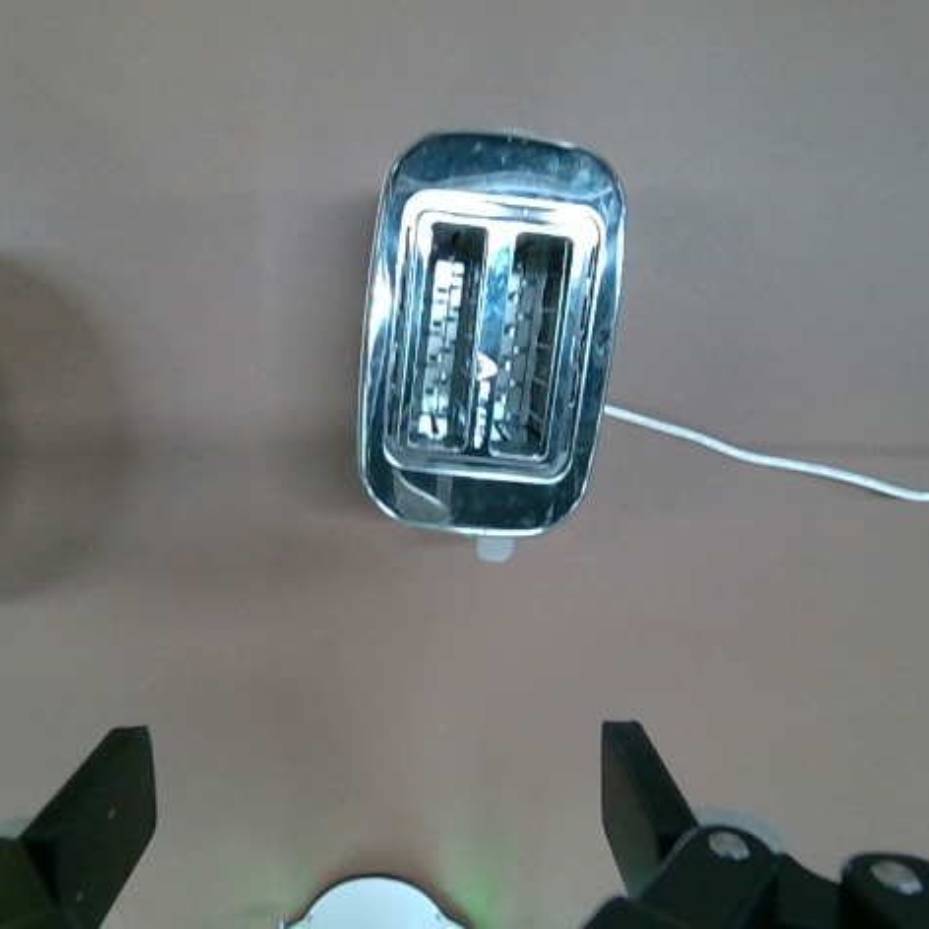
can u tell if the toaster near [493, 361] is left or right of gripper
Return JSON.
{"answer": "right"}

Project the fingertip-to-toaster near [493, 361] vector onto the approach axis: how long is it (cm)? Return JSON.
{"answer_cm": 32.3}

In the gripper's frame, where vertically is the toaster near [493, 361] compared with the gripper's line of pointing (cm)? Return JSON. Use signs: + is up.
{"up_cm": 8.4}

